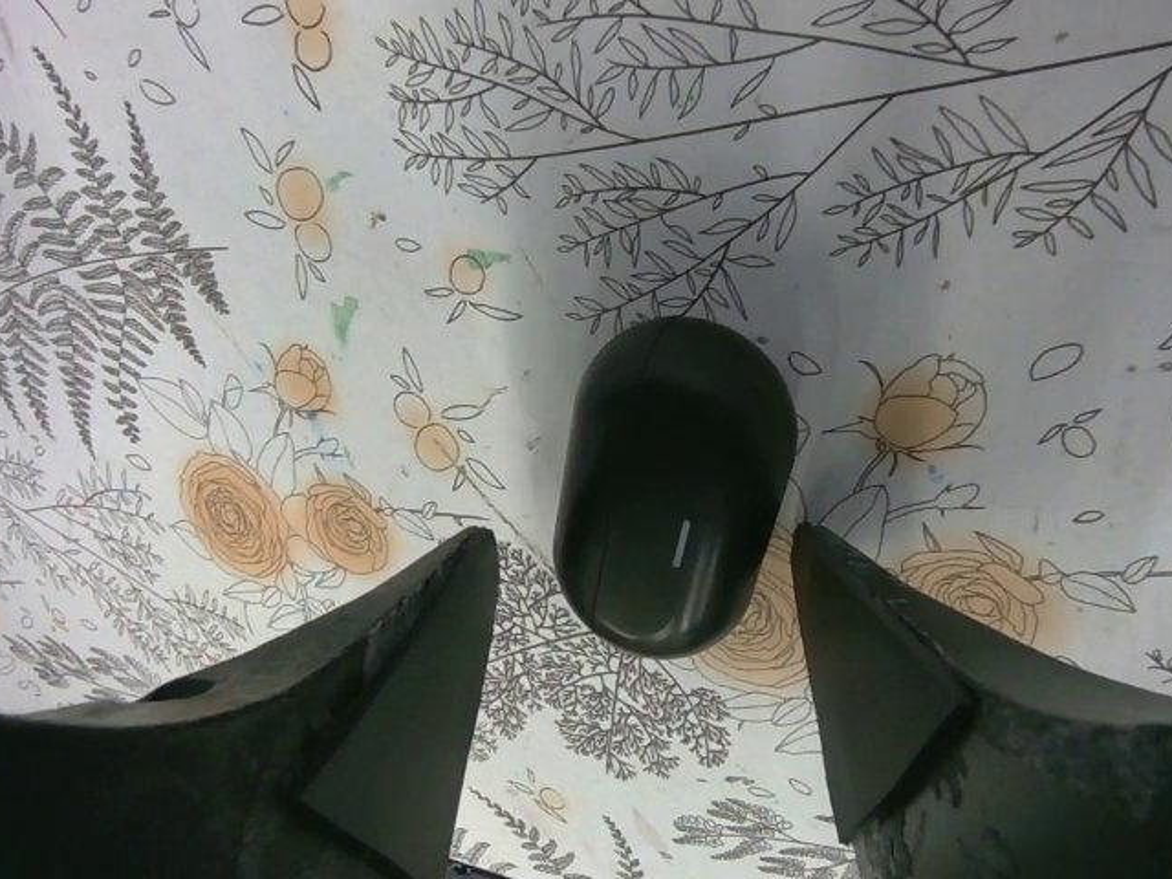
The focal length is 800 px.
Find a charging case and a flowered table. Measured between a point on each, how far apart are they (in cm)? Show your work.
Charging case: pixel (672, 467), depth ≈ 12.7 cm
Flowered table: pixel (1147, 204), depth ≈ 11.0 cm
Offset across the image ≈ 7.6 cm
Depth offset = 12.7 - 11.0 = 1.7 cm
Distance = √(offset across the image² + depth offset²) = √(7.6² + 1.7²) = 7.8 cm
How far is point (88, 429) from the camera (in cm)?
23.0
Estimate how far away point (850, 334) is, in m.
0.13
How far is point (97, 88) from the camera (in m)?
0.18
